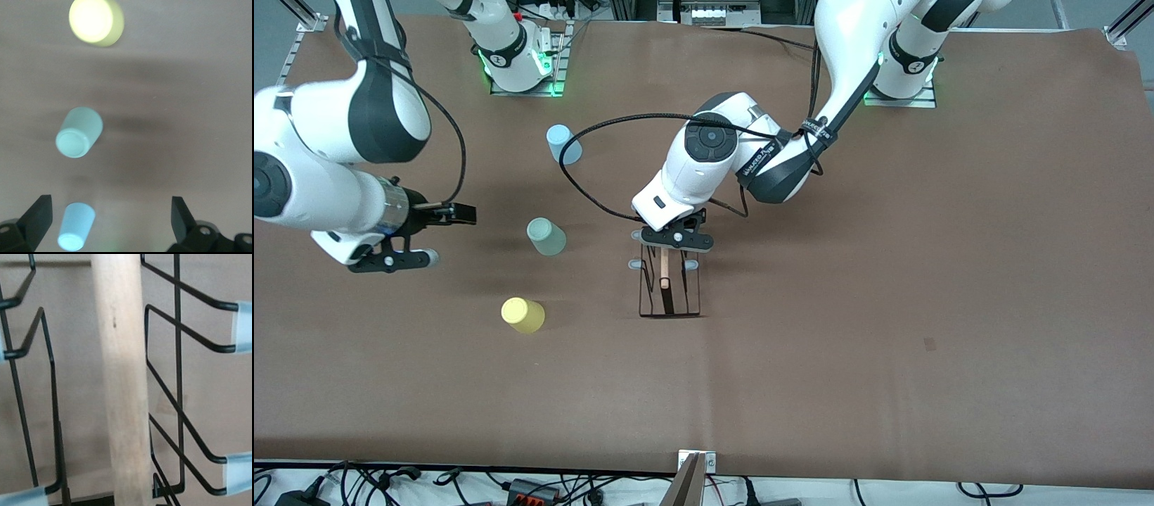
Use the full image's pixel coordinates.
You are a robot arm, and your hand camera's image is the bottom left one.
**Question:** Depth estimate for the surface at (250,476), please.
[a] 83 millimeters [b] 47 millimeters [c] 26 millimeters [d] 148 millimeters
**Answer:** d

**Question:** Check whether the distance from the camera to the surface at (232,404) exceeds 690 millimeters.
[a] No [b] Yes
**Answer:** a

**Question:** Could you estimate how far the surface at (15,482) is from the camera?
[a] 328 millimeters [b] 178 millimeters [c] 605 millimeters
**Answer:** a

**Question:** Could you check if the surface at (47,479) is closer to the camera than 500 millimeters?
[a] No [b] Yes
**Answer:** b

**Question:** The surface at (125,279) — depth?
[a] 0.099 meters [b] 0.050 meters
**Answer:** a

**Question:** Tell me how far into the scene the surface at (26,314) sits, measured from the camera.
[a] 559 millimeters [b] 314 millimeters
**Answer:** b

